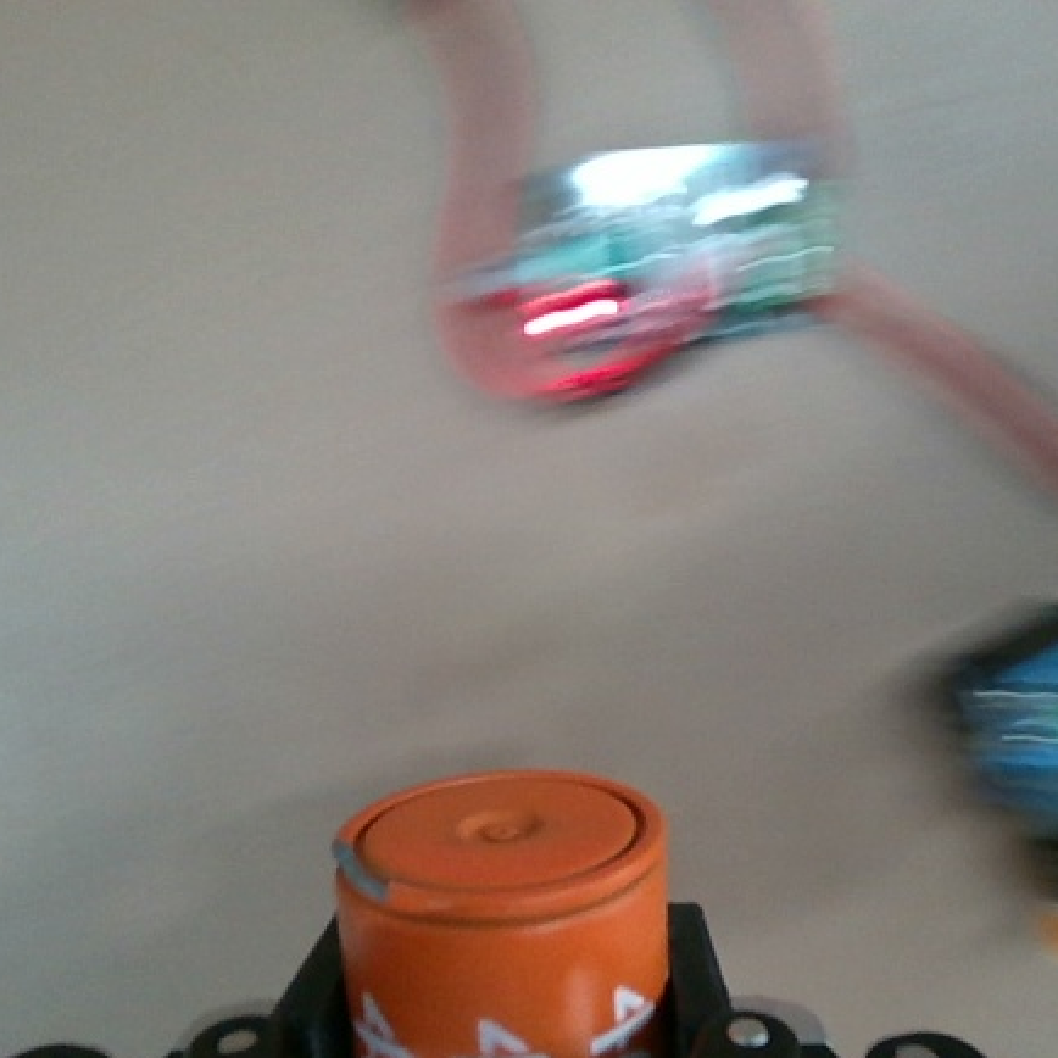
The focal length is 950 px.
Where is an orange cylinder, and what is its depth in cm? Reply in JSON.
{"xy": [500, 895], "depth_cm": 11.0}
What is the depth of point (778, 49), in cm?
18.4
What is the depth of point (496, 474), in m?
0.19
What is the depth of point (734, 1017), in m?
0.12
